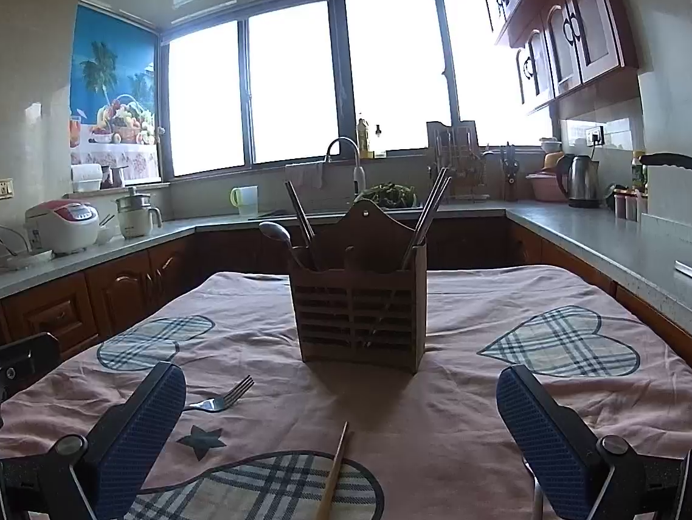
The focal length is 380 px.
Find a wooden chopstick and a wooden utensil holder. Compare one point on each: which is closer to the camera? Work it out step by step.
Wooden chopstick: pixel (329, 483), depth ≈ 23.6 cm
Wooden utensil holder: pixel (356, 315), depth ≈ 40.6 cm
Compare the depths: 23.6 < 40.6
Closer: wooden chopstick
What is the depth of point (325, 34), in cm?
211.7
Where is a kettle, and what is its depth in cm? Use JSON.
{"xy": [582, 192], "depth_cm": 131.8}
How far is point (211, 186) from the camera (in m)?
2.29
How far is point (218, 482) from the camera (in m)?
0.24
